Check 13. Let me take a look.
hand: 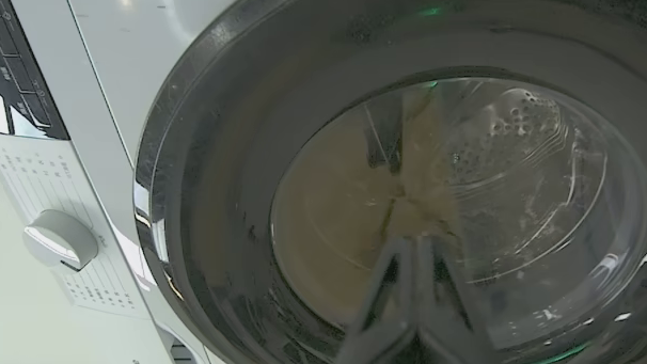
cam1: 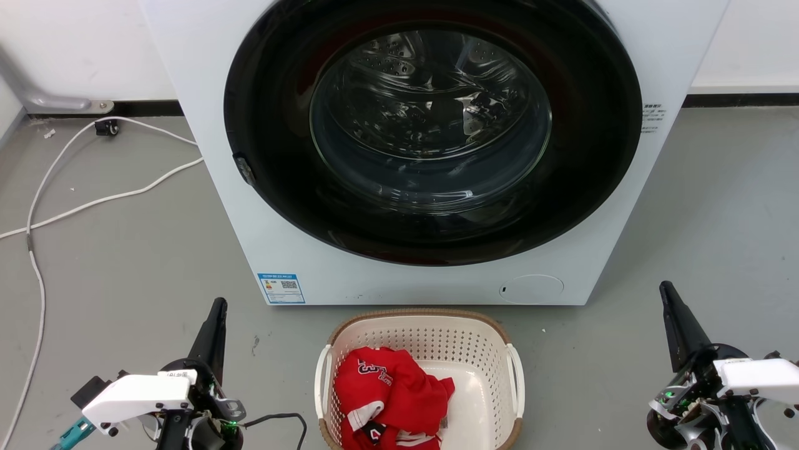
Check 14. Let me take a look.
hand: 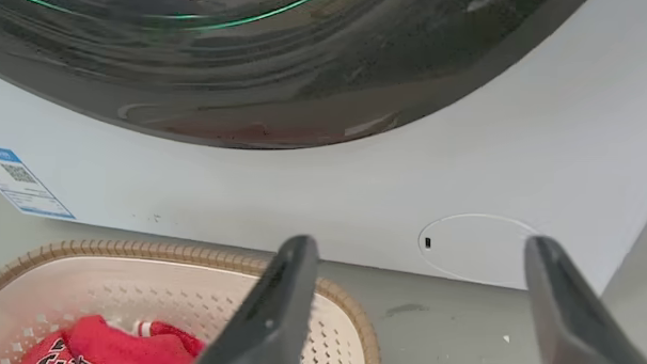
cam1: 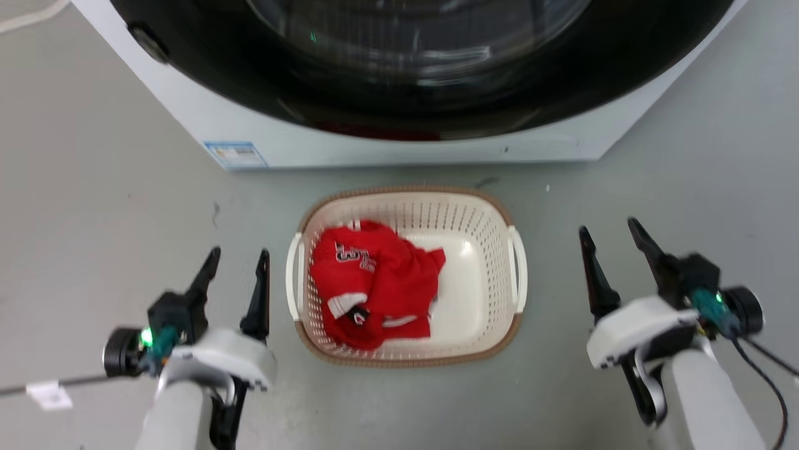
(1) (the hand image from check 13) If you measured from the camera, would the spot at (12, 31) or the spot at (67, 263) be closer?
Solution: spot at (12, 31)
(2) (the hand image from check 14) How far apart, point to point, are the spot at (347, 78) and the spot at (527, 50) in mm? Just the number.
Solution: 92
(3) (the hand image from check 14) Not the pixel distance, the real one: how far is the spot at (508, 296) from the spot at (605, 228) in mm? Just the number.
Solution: 153
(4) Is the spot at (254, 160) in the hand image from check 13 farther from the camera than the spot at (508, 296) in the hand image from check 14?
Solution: No.
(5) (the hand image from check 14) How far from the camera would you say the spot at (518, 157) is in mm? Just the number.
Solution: 328
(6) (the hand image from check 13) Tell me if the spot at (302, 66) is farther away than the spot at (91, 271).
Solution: No.
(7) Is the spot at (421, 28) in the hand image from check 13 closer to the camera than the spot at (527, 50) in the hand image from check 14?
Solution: No.
